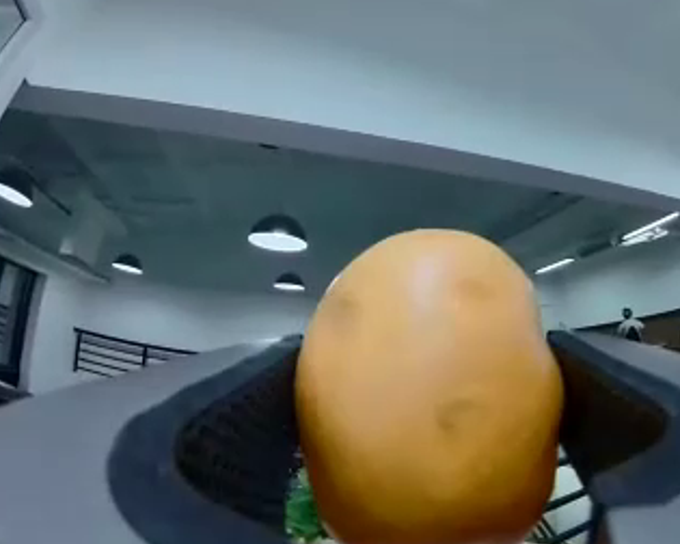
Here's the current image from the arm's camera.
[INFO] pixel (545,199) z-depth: 4.28 m.
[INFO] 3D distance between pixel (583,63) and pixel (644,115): 0.74 m.
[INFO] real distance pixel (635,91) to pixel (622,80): 0.18 m.
